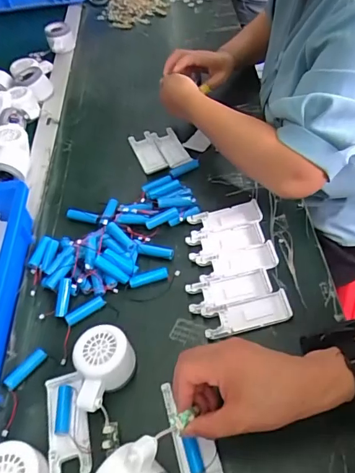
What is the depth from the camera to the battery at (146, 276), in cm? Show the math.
Edges: (129, 283), (168, 272)
True span across the view ≈ 5.3 cm
Apparent span = √((168 − 129)² + (283 − 272)²) = 41 px
Focal length ≈ 430 px
Depth = focal length × true span / apparent span = 430 × 5.3 / 41 = 55.6 cm
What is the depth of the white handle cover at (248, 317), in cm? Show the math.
Edges: (205, 332), (289, 303)
True span across the view ≈ 10.7 cm
Apparent span = √((289 − 205)² + (332 − 303)²) = 89 px
Depth = focal length × true span / apparent span = 430 × 10.7 / 89 = 51.7 cm
